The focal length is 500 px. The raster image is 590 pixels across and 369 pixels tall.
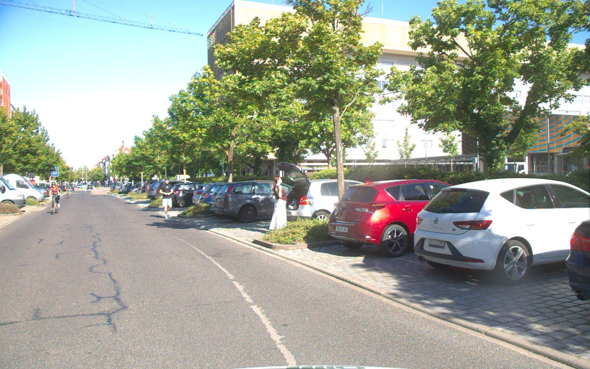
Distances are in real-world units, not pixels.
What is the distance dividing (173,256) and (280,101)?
439 cm

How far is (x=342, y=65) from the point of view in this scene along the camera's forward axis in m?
11.9

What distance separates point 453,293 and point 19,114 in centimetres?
4801

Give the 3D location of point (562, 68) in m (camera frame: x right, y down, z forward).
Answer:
(10.83, -4.45, 20.49)

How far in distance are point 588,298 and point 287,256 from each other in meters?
6.42

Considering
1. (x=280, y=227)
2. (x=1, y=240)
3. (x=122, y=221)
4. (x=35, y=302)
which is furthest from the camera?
(x=122, y=221)

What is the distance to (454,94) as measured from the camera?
20554 mm

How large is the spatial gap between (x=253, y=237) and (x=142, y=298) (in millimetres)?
7655

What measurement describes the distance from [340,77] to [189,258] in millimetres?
5474

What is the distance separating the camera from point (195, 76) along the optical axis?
24.6 metres

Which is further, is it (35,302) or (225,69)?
(225,69)

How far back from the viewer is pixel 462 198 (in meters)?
7.65

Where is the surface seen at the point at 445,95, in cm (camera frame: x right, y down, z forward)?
(638, -360, 2179)

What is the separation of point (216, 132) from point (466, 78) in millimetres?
11378

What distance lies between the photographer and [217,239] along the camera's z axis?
14.3 meters

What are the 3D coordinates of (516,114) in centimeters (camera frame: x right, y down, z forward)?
(1061, -311, 2431)

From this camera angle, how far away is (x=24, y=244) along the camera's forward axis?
45.5ft

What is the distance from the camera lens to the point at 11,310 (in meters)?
6.35

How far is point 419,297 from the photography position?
6.87 m

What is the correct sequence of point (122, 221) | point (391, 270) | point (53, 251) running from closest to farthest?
point (391, 270)
point (53, 251)
point (122, 221)

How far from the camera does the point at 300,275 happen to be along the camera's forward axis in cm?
858

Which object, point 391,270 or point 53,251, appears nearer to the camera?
point 391,270

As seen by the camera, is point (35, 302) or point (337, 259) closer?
point (35, 302)
